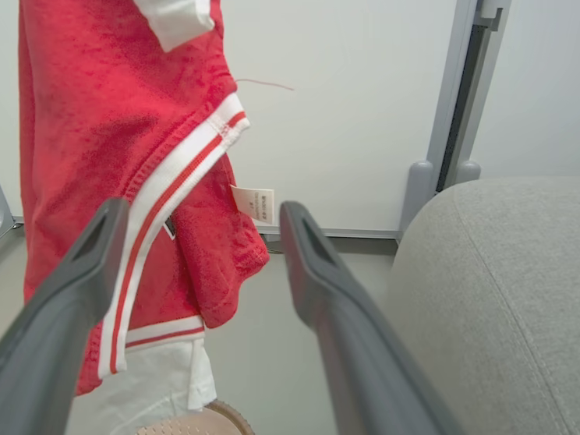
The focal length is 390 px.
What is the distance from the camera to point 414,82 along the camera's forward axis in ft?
2.259

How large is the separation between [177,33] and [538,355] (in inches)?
12.26

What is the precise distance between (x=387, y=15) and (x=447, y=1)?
0.089 metres

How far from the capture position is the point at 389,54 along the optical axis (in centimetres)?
66.2

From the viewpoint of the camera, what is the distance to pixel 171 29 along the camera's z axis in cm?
12.1

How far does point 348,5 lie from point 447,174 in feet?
1.216

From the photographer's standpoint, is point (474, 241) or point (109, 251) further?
point (474, 241)

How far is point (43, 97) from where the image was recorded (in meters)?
0.127

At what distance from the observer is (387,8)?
0.622m

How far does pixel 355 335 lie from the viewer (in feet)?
0.234

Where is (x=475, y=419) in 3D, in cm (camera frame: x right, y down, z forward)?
(13.1, 14.5, 31.1)

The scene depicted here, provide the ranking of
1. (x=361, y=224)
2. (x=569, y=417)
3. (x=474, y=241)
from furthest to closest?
(x=361, y=224) > (x=474, y=241) > (x=569, y=417)

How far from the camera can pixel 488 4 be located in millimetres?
627

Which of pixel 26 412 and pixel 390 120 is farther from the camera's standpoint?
pixel 390 120

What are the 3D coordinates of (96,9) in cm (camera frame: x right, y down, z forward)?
(-6.9, -7.5, 12.1)

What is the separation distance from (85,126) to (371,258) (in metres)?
0.837

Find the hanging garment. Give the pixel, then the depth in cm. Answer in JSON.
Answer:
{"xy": [100, 70], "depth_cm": 12.4}

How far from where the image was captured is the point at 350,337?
7.1 cm
